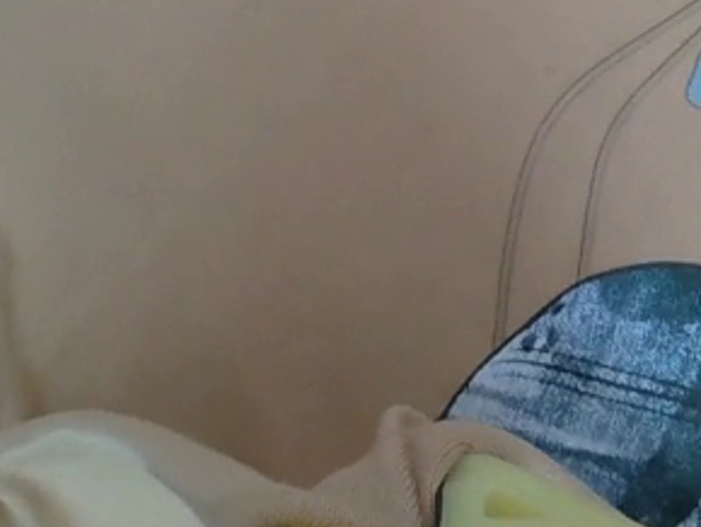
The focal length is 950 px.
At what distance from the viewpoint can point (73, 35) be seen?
20.4cm

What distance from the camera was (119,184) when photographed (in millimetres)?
209

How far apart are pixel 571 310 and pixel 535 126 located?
0.04 m

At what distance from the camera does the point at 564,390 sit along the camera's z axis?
0.21 m

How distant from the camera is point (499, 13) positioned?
0.645 ft

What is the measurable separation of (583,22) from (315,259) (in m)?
0.08

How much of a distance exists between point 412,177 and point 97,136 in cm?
6.8

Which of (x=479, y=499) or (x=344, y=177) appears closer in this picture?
(x=479, y=499)

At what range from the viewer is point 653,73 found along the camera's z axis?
19.6 cm

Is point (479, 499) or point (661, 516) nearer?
point (479, 499)

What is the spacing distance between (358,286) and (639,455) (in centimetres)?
7.2

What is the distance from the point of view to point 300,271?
0.21 metres

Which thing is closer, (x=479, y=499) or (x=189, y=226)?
(x=479, y=499)

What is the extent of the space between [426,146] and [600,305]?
5.1 cm

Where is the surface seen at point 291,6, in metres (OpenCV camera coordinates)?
(-0.012, -0.055, 0.199)

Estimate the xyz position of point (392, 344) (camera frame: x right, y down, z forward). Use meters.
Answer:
(0.010, 0.017, 0.210)

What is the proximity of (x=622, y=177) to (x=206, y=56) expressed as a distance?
0.305ft

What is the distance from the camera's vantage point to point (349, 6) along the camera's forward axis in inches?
7.82

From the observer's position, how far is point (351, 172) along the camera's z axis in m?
0.20

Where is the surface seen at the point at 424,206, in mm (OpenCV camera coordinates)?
(16, -12, 205)

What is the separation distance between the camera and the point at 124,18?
202 millimetres
